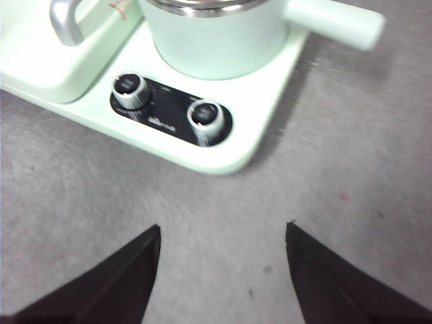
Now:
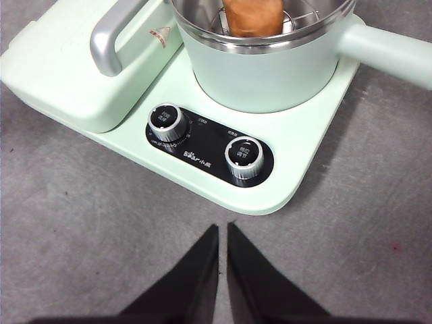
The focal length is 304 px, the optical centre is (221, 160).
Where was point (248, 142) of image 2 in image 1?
[209, 104]
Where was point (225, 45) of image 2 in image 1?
[182, 9]
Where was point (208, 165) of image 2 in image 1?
[173, 128]
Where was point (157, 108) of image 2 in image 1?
[120, 76]
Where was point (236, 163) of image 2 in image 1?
[199, 124]
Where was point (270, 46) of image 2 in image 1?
[223, 9]
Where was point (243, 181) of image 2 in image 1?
[206, 142]
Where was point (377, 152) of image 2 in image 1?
[327, 115]
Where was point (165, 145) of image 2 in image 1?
[129, 112]
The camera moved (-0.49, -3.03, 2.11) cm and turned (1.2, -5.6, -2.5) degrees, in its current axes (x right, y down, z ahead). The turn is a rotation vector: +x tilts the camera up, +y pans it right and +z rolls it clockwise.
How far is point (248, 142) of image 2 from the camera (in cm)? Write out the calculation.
In image 1: (209, 104)
Lens distortion: small
Without the rotation = (209, 104) rotated by (-1.2, 5.6, 2.5) degrees = (241, 111)
Shift in y = 111 - 142 = -31 px
Pixels from centre = 111 - 160 = -49 px
Depth = (focal length × move down - pixels from centre × move ahead) / shift = (304 × (-3.03) - (-49) × 2.11) / (-31) = (-921.12 - (-103.39)) / (-31) = -817.73 / (-31) = 26.4 cm
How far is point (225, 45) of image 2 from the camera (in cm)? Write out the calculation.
In image 1: (182, 9)
Lens distortion: small
Without the rotation = (182, 9) rotated by (-1.2, 5.6, 2.5) degrees = (219, 17)
Shift in y = 17 - 45 = -28 px
Pixels from centre = 17 - 160 = -143 px
Depth = (focal length × move down - pixels from centre × move ahead) / shift = (304 × (-3.03) - (-143) × 2.11) / (-28) = (-921.12 - (-301.73)) / (-28) = -619.39 / (-28) = 22.1 cm
